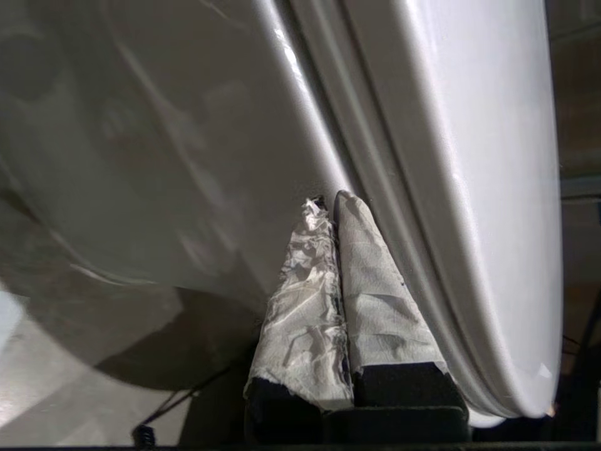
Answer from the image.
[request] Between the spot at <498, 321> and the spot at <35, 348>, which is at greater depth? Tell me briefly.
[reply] The spot at <35, 348>.
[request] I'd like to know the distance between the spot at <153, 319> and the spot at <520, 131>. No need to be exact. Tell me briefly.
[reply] Somewhere around 50 cm.
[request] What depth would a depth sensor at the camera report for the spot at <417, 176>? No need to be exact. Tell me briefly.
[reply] Depth: 16 cm.
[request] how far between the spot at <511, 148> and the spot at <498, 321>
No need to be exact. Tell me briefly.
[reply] Around 11 cm, point to point.
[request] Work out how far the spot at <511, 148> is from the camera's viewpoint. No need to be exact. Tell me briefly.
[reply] That's 24 cm.
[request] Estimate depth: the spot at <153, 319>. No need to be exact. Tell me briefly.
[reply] Maybe 56 cm.
